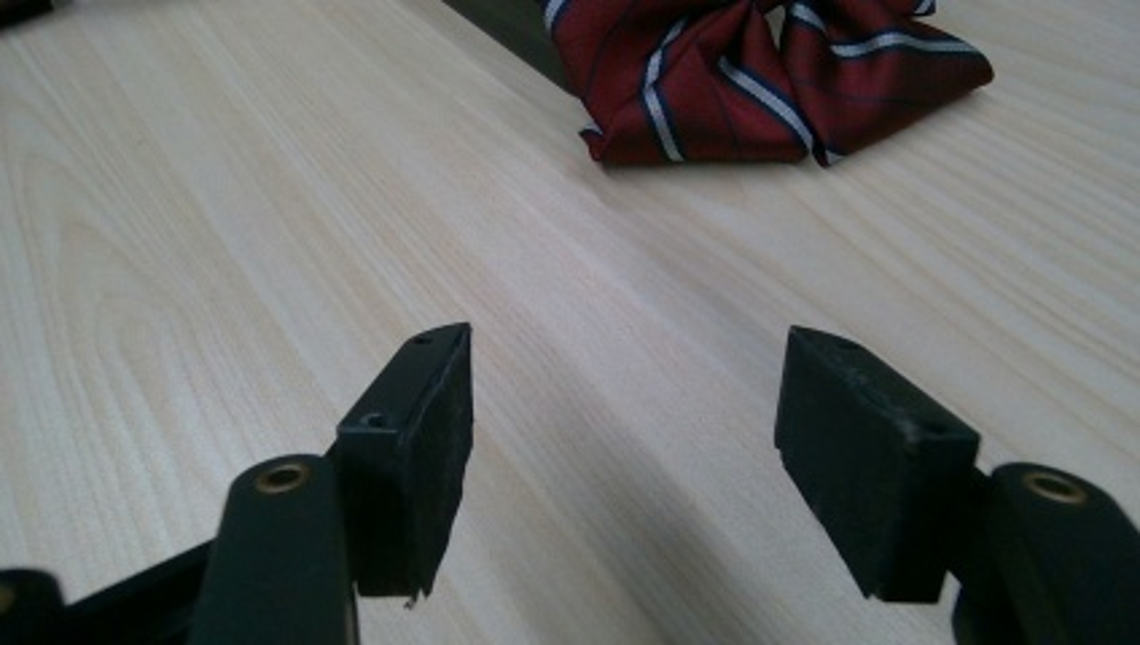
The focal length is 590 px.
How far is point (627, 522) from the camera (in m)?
0.140
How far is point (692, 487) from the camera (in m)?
0.143
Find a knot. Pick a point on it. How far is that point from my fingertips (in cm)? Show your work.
Where the fingertips would meet: pixel (615, 356), depth ≈ 11.2 cm
Knot: pixel (695, 92), depth ≈ 17.3 cm
Ahead = object depth - fingertip depth = 17.3 - 11.2 = 6.1 cm
Right of the fingertips ≈ 2.8 cm
Down from the fingertips ≈ -7.5 cm
Straight-line distance = √(ahead² + right² + down²) = √(6.1² + 2.8² + (-7.5)²) = 10.1 cm
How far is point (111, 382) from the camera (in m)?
0.165
